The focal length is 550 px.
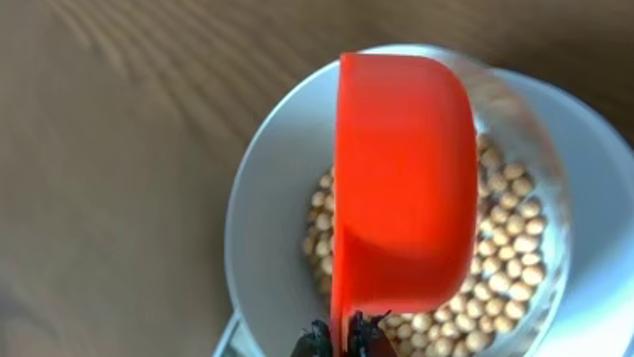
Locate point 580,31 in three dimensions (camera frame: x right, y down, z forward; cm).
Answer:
(11.1, -6.2, 22.7)

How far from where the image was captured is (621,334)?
0.169 m

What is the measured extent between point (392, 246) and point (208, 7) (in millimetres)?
305

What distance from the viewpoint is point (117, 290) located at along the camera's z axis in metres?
0.361

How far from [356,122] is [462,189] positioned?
2.2 cm

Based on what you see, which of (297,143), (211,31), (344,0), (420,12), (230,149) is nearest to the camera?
(297,143)

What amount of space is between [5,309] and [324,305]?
1.084 feet

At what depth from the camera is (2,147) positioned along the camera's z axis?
18.73 inches

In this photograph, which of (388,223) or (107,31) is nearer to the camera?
(388,223)

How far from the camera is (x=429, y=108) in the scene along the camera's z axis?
101 millimetres

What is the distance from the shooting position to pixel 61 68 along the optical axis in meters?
0.446

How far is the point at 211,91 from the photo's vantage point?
34.4 centimetres

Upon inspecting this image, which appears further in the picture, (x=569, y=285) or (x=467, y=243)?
(x=569, y=285)

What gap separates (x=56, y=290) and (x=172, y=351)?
0.128m

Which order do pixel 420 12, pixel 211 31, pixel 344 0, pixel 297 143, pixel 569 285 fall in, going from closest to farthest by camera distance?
pixel 569 285 < pixel 297 143 < pixel 420 12 < pixel 344 0 < pixel 211 31

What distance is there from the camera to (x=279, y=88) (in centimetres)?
31.5

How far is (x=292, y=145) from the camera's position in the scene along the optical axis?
0.691 ft

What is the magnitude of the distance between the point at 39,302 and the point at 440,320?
13.04 inches

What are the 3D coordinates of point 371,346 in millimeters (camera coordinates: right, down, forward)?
(8, 25, 83)

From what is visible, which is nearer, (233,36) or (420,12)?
(420,12)

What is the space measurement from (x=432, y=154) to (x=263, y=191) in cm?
12.2

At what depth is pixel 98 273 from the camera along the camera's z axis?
376mm

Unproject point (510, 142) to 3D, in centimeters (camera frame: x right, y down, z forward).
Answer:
(6.4, -1.2, 17.9)
